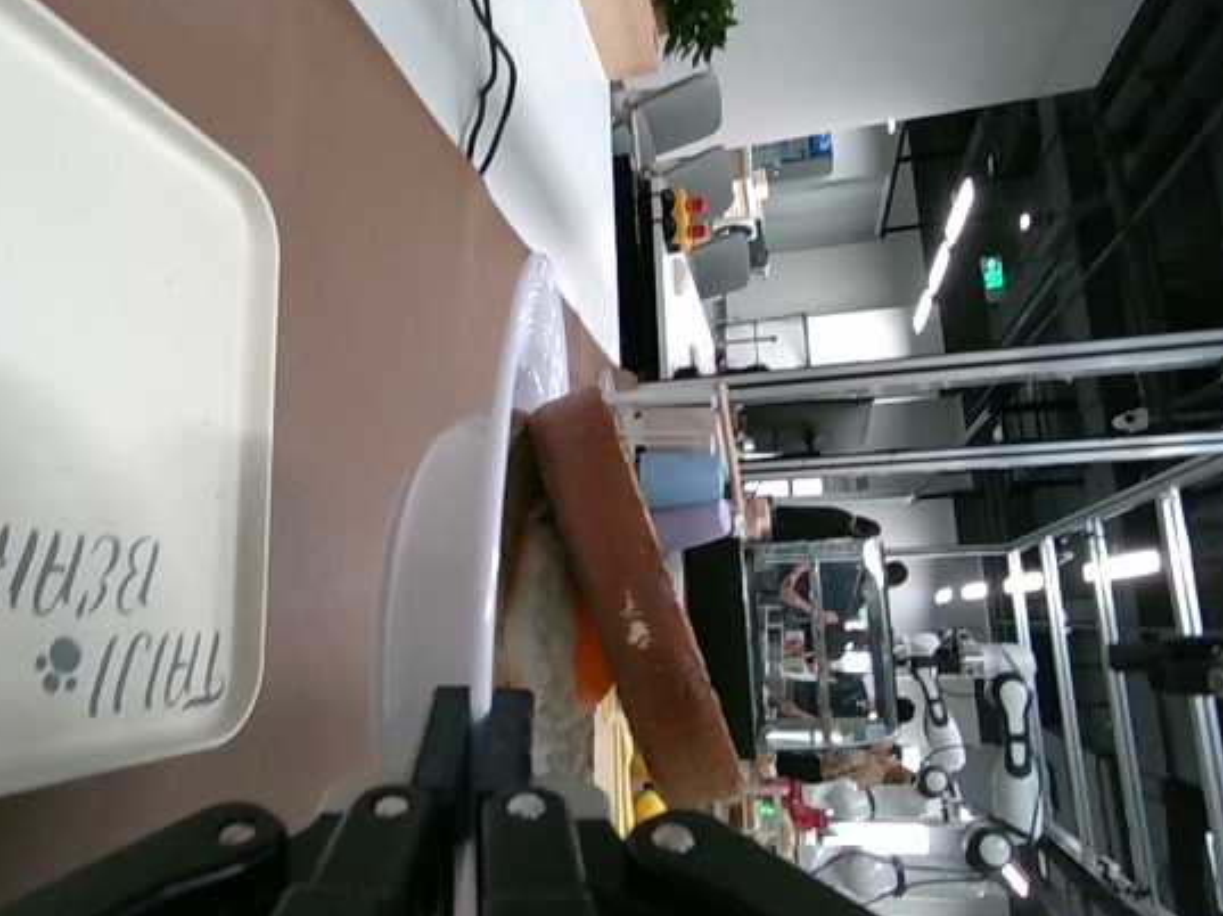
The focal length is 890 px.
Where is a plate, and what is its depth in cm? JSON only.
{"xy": [440, 573], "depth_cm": 15.6}
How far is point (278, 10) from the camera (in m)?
0.487
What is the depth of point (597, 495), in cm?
18.3
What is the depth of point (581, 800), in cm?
13.1
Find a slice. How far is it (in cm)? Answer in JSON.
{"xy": [668, 698], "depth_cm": 16.5}
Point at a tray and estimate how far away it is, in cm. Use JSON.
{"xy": [39, 265], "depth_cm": 31.2}
